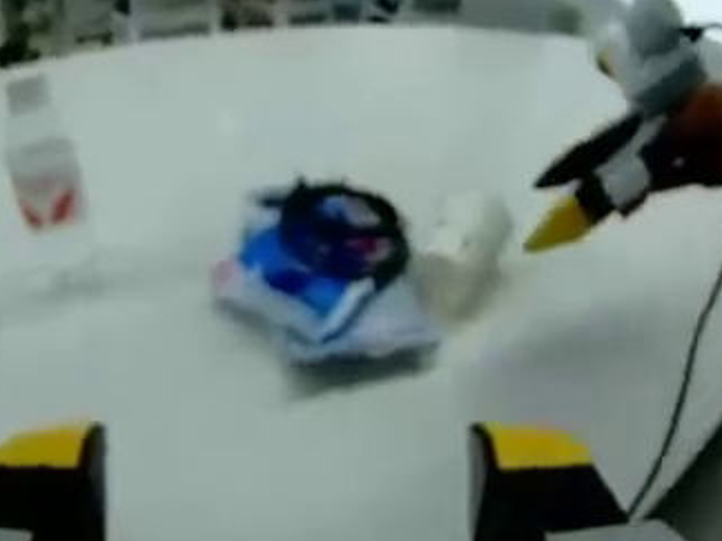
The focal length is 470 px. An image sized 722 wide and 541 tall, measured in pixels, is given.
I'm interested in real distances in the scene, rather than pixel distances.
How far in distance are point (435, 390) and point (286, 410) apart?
0.099m

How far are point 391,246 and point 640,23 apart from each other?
25.6cm

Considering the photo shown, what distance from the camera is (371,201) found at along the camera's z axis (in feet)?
1.332

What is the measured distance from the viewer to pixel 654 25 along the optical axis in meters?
0.233

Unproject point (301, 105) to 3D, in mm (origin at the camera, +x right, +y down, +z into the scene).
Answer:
(-83, -243, 667)

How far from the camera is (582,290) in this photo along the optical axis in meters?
0.406

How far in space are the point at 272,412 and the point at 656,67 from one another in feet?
1.094

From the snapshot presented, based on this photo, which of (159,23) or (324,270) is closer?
(324,270)

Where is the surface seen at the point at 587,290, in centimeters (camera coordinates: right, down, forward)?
(21.2, 2.2, 40.7)

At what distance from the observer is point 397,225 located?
39.3 centimetres

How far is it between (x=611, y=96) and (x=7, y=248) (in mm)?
1183

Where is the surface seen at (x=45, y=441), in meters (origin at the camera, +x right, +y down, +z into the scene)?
(-0.067, 0.040, 0.083)

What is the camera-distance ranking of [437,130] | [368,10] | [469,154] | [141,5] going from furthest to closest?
[368,10]
[141,5]
[437,130]
[469,154]

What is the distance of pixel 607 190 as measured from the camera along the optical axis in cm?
28.9

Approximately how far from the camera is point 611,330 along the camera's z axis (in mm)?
369

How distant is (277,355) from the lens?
1.039ft

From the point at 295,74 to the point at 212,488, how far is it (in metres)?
0.726

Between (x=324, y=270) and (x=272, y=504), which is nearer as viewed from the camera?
(x=272, y=504)

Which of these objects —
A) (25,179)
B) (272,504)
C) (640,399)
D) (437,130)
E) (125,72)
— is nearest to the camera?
(272,504)

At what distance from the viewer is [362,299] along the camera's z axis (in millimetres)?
349

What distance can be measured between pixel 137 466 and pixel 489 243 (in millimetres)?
290

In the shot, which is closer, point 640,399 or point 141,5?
point 640,399

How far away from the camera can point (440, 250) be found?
0.343 meters
